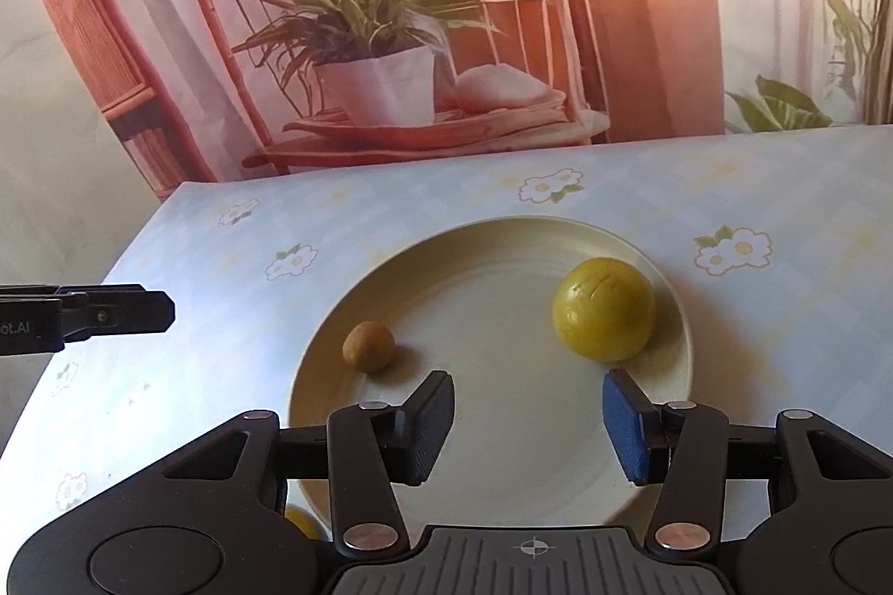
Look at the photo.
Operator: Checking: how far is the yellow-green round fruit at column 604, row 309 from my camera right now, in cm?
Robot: 21.7
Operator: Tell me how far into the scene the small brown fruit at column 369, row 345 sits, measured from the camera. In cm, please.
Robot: 26.4
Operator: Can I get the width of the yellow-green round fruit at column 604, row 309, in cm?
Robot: 4.6
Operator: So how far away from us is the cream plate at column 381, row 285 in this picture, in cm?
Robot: 29.9
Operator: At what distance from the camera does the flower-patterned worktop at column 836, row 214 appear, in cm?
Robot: 28.2
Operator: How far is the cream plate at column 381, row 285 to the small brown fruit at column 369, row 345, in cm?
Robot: 4.5
